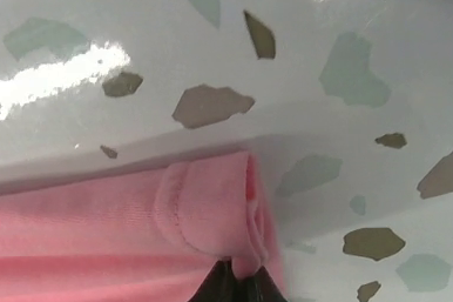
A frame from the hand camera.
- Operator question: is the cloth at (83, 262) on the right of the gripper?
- No
